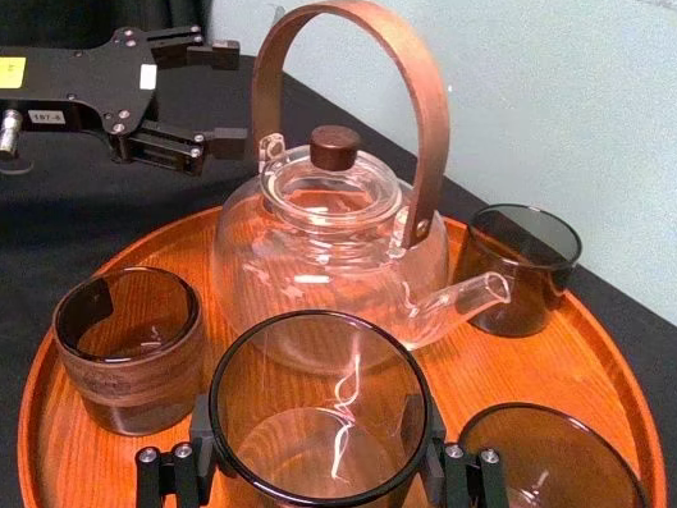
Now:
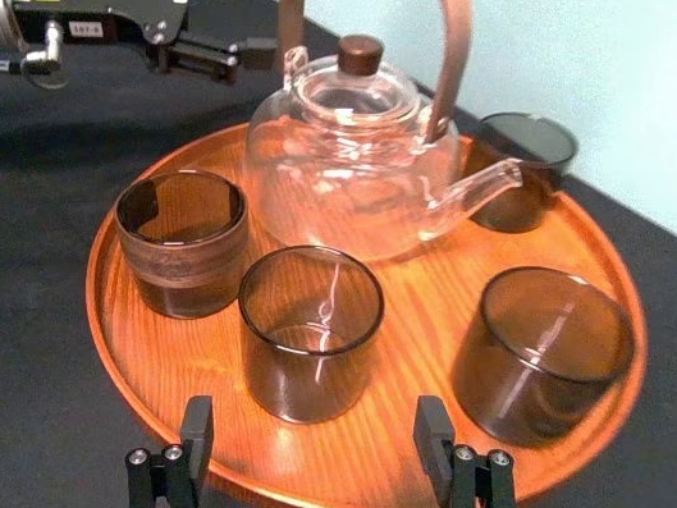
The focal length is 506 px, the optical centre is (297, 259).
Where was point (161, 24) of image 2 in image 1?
[123, 114]
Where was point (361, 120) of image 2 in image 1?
[335, 221]
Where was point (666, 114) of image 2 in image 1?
out of view
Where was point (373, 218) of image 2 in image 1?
hidden
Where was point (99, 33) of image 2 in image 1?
[60, 121]
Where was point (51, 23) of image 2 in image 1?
[9, 112]
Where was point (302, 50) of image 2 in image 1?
[279, 137]
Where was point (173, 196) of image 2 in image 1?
[130, 294]
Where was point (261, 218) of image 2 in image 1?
[229, 317]
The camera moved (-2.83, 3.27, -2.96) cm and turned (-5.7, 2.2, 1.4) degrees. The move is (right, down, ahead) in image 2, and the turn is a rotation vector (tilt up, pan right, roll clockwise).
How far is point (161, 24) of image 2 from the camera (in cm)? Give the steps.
Same point in image 1: (123, 114)
Lens distortion: small
Corrected for the turn = (123, 114) rotated by (5.7, -2.2, -1.4) degrees = (90, 60)
Shift in x = 90 - 161 = -71 px
Pixels from centre = 90 - 297 = -207 px
Depth = (focal length * move right - pixels from centre * move ahead) / shift = (506 * (-2.83) - (-207) * (-2.96)) / (-71) = (-1431.98 - 612.72) / (-71) = -2044.7 / (-71) = 28.8 cm
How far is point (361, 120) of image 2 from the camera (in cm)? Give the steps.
Same point in image 1: (335, 221)
Lens distortion: small
Corrected for the turn = (335, 221) rotated by (5.7, -2.2, -1.4) degrees = (314, 169)
Shift in y = 169 - 120 = 49 px
Pixels from centre = 169 - 259 = -90 px
Depth = (focal length * move down - pixels from centre * move ahead) / shift = (506 * 3.27 - (-90) * (-2.96)) / 49 = (1654.62 - 266.4) / 49 = 1388.22 / 49 = 28.3 cm
